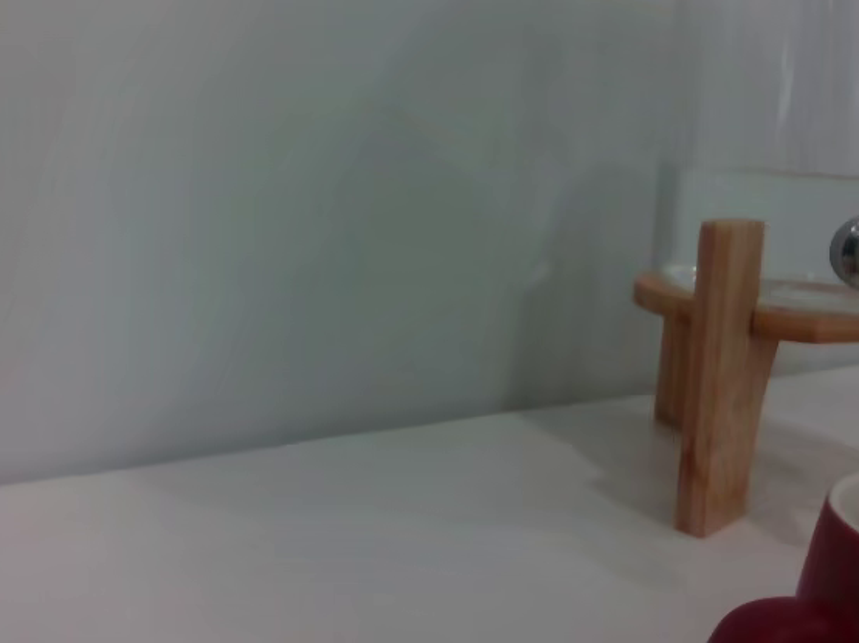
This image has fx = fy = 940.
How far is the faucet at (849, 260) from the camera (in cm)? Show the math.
Physical size ≈ 2.8 cm
Opposite edges: (849, 220), (849, 285)
Size in the image = 285 − 220 = 65 px
Distance = focal length × physical size ÷ size in the image = 940 × 2.8 ÷ 65 = 40.5 cm
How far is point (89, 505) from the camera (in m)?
0.433
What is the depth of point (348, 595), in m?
0.360
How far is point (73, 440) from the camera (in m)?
0.477
